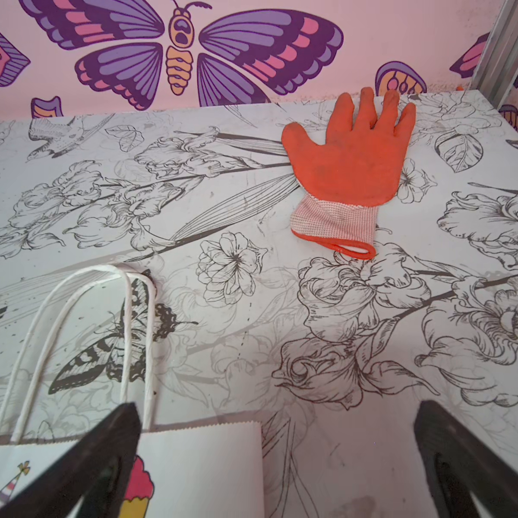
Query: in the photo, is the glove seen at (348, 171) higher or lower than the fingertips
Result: higher
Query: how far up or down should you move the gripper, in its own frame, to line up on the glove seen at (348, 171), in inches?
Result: 1.2 inches up
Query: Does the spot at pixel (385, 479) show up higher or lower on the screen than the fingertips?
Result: lower
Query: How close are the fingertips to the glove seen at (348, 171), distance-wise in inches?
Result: 8.7 inches
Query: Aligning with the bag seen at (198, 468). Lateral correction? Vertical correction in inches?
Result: 1.6 inches left, 2.7 inches down
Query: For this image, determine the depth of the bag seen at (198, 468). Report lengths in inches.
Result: 5.8 inches
